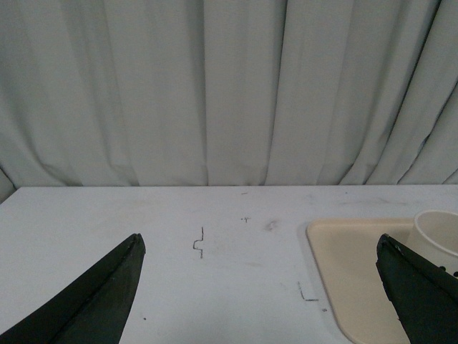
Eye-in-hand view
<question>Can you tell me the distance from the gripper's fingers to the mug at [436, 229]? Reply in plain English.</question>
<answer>0.410 m.</answer>
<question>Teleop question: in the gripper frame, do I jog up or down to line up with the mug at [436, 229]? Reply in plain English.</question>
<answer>Move the gripper down.</answer>
